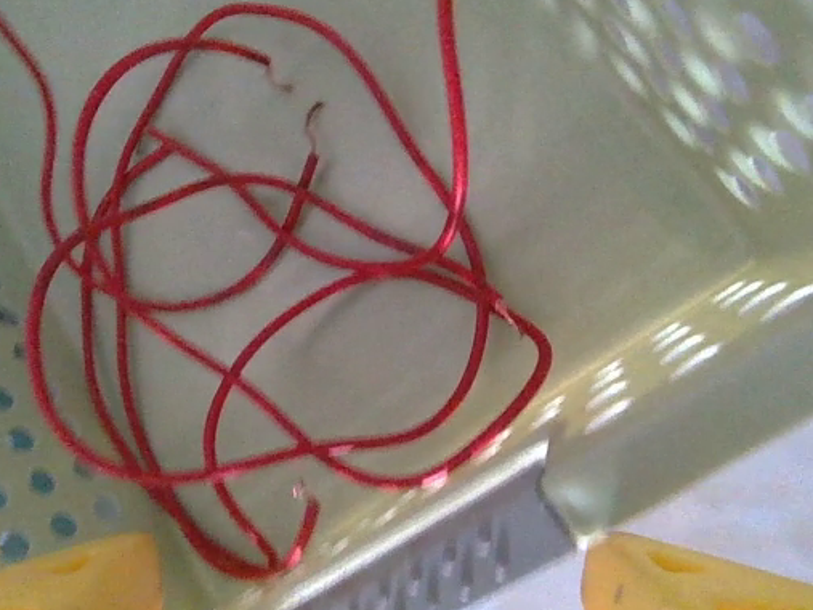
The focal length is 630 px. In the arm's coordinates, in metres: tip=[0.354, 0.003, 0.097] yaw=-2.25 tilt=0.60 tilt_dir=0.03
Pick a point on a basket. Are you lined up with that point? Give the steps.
Basket: pixel (675, 206)
Where the gripper would land, going straight down: (499, 453)
Offset right in the picture ≈ 0.044 m
Offset up in the picture ≈ 0.064 m
Picture right, in the arm's axes = (cos(yaw), sin(yaw)) = (cos(-2.25), sin(-2.25)) = (-0.628, -0.778)
Picture up, in the arm's axes = (-sin(yaw), cos(yaw)) = (0.778, -0.628)
Move = offset right × picture right + offset up × picture up = 0.044 × (-0.628, -0.778) + 0.064 × (0.778, -0.628) = (0.022, -0.074) m
New position = tip + move = (0.354, 0.003) + (0.022, -0.074) = (0.376, -0.071) m
Length of the move = √(0.022² + (-0.074)²) = 0.077 m
Lined up (within 0.02 m)? 0.077 ≥ 0.02, so no
